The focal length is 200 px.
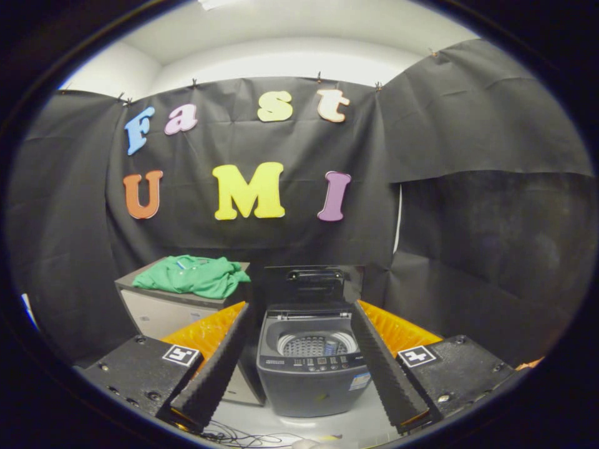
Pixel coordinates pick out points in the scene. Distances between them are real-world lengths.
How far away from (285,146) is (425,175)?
668 mm

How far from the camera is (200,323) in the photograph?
0.338ft

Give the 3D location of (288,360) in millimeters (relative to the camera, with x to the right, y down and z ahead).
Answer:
(-36, 447, 448)

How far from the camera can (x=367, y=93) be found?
897mm

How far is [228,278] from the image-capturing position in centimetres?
49.4

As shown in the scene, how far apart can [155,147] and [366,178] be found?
120.8 cm

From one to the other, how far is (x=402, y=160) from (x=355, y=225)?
448 mm

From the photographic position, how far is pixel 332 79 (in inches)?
34.54

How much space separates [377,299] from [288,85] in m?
1.48

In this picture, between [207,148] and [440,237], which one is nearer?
[440,237]

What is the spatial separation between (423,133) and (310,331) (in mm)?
1005

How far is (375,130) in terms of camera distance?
36.07 inches

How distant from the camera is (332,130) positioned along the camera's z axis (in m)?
0.94

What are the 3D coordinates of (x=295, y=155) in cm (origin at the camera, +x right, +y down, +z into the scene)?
(-2.2, -39.0, 93.9)

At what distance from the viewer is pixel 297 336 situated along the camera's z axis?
0.62 metres

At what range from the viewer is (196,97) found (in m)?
0.82

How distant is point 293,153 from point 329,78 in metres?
0.64

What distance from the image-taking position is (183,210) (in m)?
0.93

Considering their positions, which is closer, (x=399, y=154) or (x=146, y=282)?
(x=146, y=282)

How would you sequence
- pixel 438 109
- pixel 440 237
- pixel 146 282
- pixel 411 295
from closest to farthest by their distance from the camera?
pixel 146 282 < pixel 438 109 < pixel 440 237 < pixel 411 295

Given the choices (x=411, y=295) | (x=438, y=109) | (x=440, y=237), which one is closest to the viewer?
(x=438, y=109)

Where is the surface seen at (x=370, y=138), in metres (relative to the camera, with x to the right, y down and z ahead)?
(0.375, -0.533, 0.936)

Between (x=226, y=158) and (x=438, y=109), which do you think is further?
(x=226, y=158)
